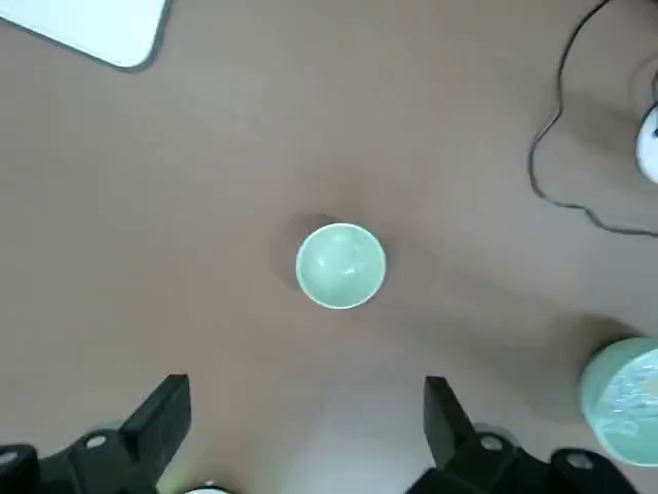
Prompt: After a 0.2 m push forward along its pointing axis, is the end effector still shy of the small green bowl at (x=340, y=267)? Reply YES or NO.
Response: YES

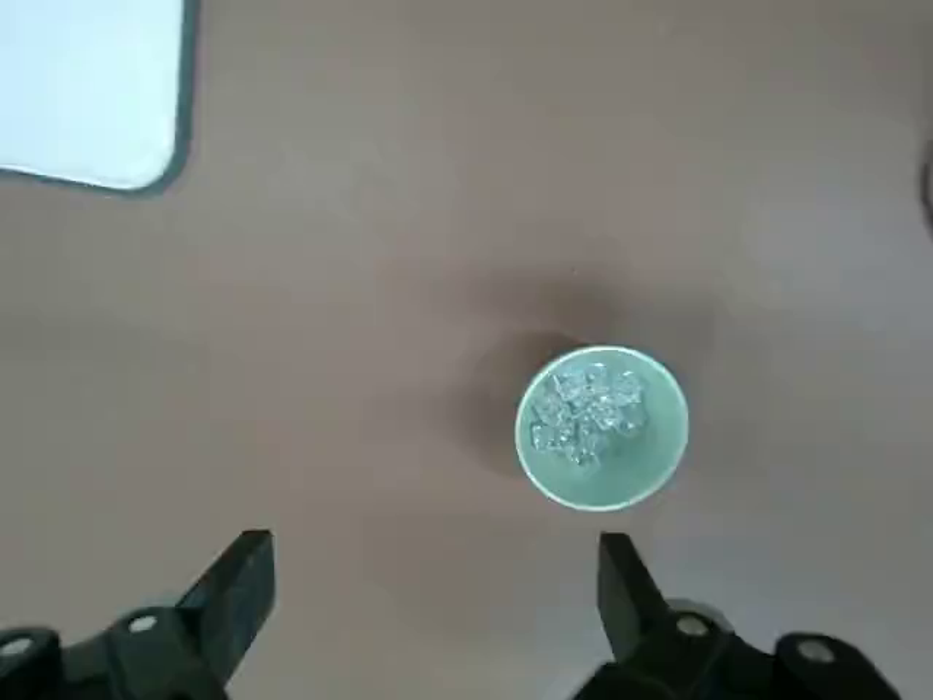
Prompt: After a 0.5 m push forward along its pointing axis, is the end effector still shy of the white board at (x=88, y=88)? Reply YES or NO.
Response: NO

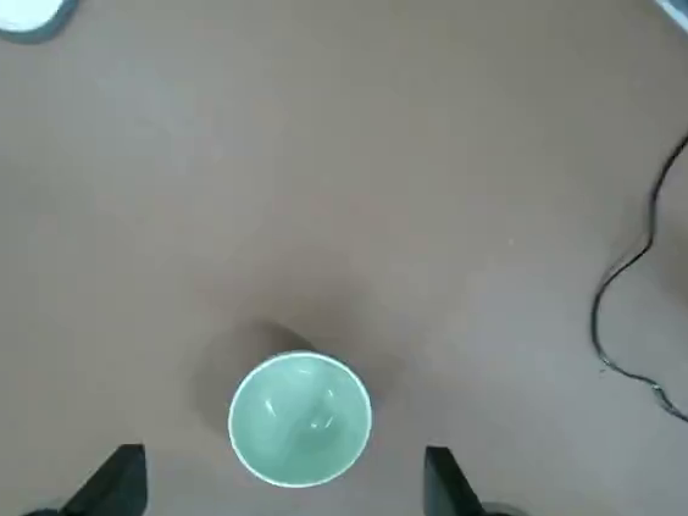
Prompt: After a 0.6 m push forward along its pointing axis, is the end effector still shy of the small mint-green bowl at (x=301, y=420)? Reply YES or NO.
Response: NO

